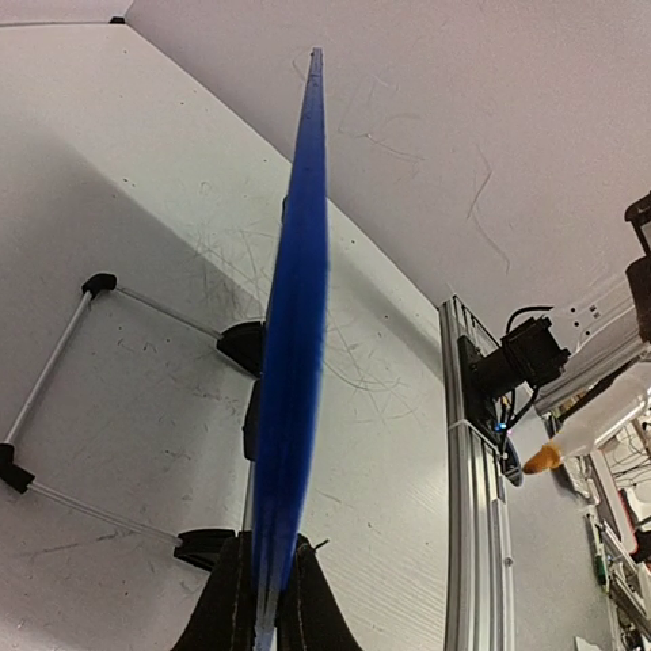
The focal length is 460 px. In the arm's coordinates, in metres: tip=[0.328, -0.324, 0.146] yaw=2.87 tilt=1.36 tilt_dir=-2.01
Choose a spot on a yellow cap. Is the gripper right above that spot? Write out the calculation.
Yellow cap: pixel (548, 457)
Spot straight below the gripper: (79, 617)
Error right in the picture ≈ 0.012 m
Error up in the picture ≈ -0.002 m
Picture right, in the arm's axes = (cos(yaw), sin(yaw)) = (cos(2.87), sin(2.87)) = (-0.963, 0.268)
Picture up, in the arm's axes = (-sin(yaw), cos(yaw)) = (-0.268, -0.963)
Move = error right × picture right + error up × picture up = 0.012 × (-0.963, 0.268) + (-0.002) × (-0.268, -0.963) = (-0.011, 0.005) m
Goal = tip + move = (0.328, -0.324) + (-0.011, 0.005) = (0.317, -0.319) m
Distance to move = √((-0.011)² + 0.005²) = 0.012 m
Lined up (within 0.02 m)? 0.012 < 0.02, so yes
